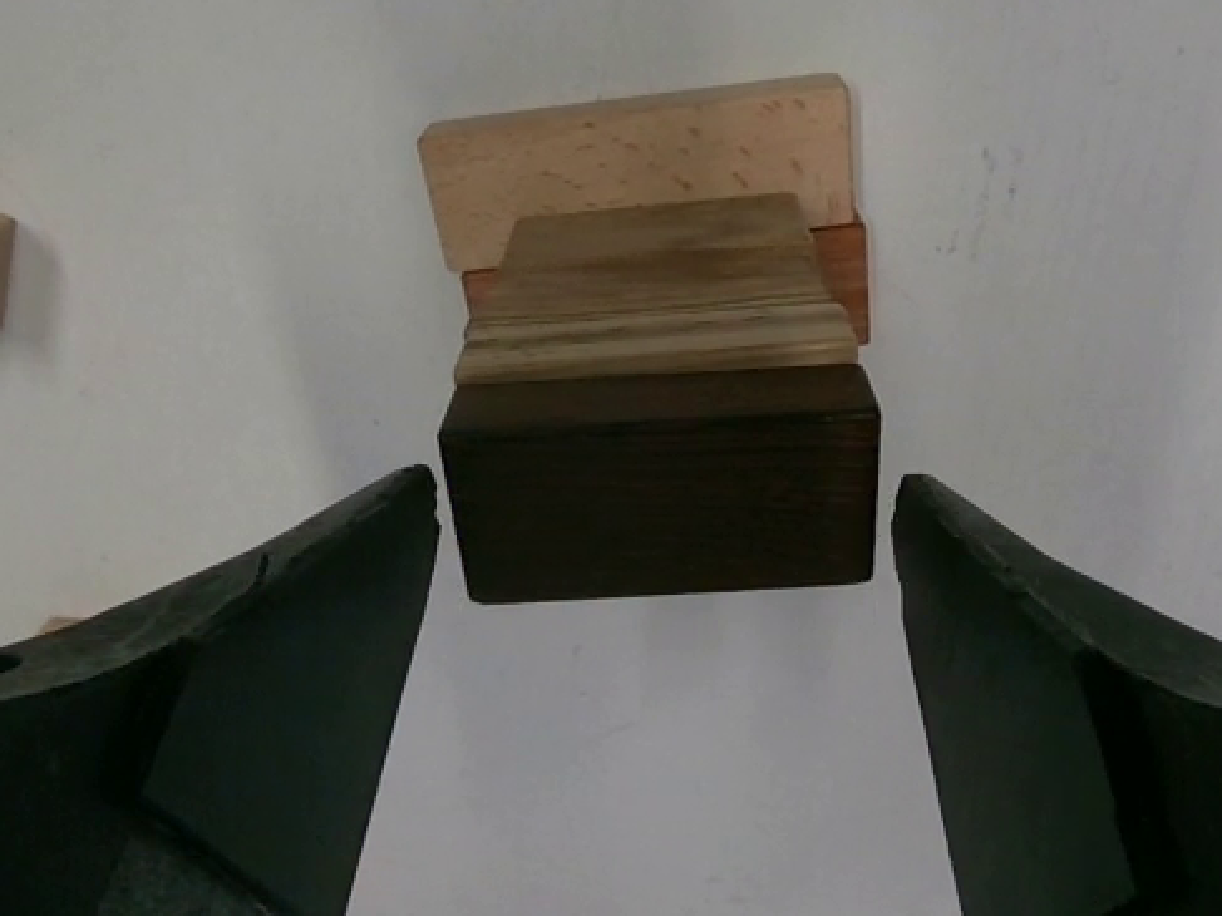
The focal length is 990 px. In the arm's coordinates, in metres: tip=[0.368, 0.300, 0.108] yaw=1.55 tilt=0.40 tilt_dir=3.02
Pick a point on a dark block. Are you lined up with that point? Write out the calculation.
Dark block: pixel (668, 485)
Where the gripper would land: (662, 490)
Gap right in the picture ≈ 0.002 m
Gap up in the picture ≈ 0.008 m
Picture right, in the arm's axes = (cos(yaw), sin(yaw)) = (cos(1.55), sin(1.55)) = (0.021, 1.000)
Picture up, in the arm's axes = (-sin(yaw), cos(yaw)) = (-1.000, 0.021)
Move = gap right · picture right + gap up · picture up = 0.002 · (0.021, 1.000) + 0.008 · (-1.000, 0.021) = (-0.008, 0.002) m
Target = tip + move = (0.368, 0.300) + (-0.008, 0.002) = (0.360, 0.302) m
Distance to move = √((-0.008)² + 0.002²) = 0.008 m
Lined up (within 0.02 m)? 0.008 < 0.02, so yes
